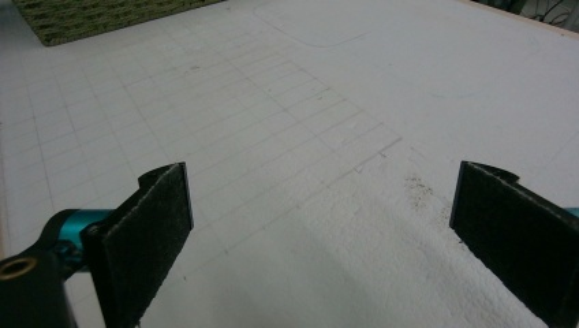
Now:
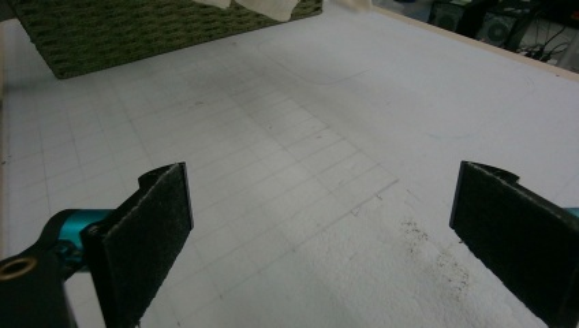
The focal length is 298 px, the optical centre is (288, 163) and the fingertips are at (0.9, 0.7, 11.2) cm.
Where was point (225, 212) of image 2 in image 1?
[227, 172]
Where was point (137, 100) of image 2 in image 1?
[130, 66]
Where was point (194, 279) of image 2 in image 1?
[198, 236]
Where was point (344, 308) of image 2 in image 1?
[351, 259]
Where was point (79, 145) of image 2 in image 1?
[72, 111]
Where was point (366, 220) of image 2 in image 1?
[370, 177]
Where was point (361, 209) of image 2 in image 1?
[364, 167]
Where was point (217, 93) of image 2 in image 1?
[214, 58]
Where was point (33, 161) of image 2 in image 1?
[25, 128]
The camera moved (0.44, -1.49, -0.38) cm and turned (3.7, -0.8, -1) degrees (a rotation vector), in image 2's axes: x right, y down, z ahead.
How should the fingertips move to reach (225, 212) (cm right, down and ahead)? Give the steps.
Same point in image 1: (227, 172)
Lens distortion: small
Corrected for the turn = (227, 172) rotated by (-3.7, 0.8, 1) degrees = (231, 190)
Parallax in y = 190 - 212 = -22 px
Pixels from centre = 190 - 163 = 27 px
Depth = (focal length * move down - pixels from centre * move ahead) / parallax = (298 * (-1.49) - 27 * (-0.38)) / (-22) = (-444.02 - (-10.26)) / (-22) = -433.76 / (-22) = 19.7 cm
Right of the camera = (x - centre x) * depth / focal length = (225 - 288) * 19.7 / 298 = -4.2 cm
Down from the camera = (y - centre y) * depth / focal length = (212 - 163) * 19.7 / 298 = 3.2 cm
Offset = (right, down, depth) - fingertips = (-4.2, 3.2, 19.7) - (0.9, 0.7, 11.2) = (-5.1, 2.5, 8.5) cm
Between the fingers? no
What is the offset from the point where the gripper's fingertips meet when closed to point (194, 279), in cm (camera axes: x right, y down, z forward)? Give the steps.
Same point in image 1: (198, 236)
Lens distortion: small
Corrected for the turn = (198, 236) rotated by (-3.7, 0.8, 1) degrees = (200, 255)
Parallax in y = 255 - 279 = -24 px
Pixels from centre = 255 - 163 = 92 px
Depth = (focal length * move down - pixels from centre * move ahead) / parallax = (298 * (-1.49) - 92 * (-0.38)) / (-24) = (-444.02 - (-34.96)) / (-24) = -409.06 / (-24) = 17.0 cm
Right of the camera = (x - centre x) * depth / focal length = (194 - 288) * 17.0 / 298 = -5.4 cm
Down from the camera = (y - centre y) * depth / focal length = (279 - 163) * 17.0 / 298 = 6.6 cm
Offset = (right, down, depth) - fingertips = (-5.4, 6.6, 17.0) - (0.9, 0.7, 11.2) = (-6.3, 5.9, 5.8) cm
Between the fingers? no
